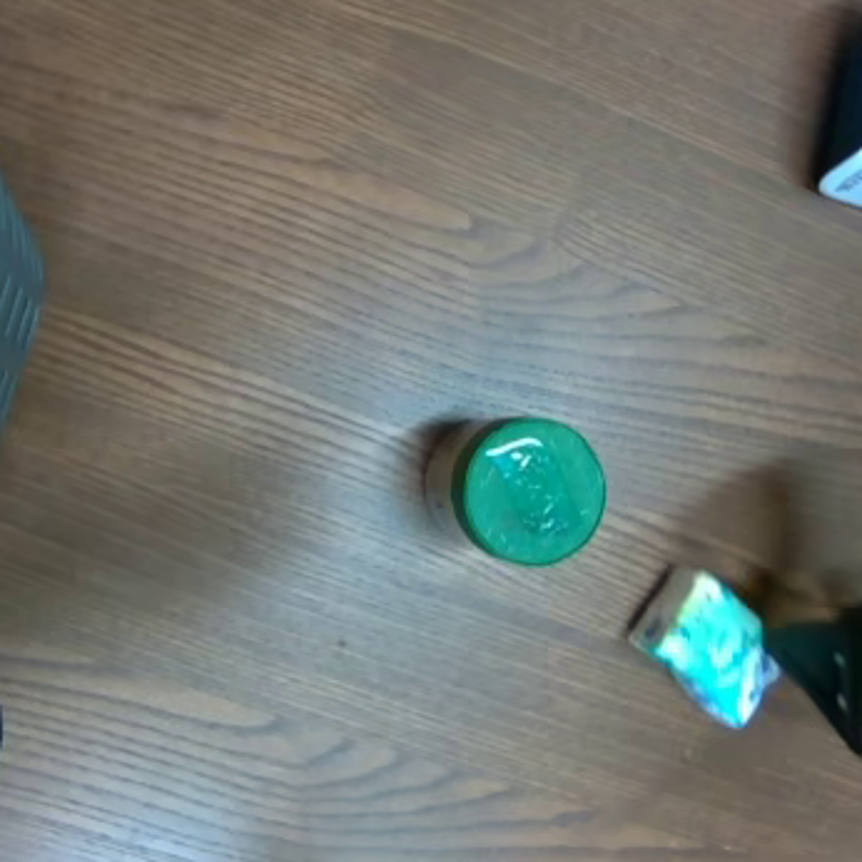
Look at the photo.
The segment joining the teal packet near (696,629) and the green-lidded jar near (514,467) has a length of one hundred fifty-three millimetres.
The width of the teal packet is seventy-five millimetres.
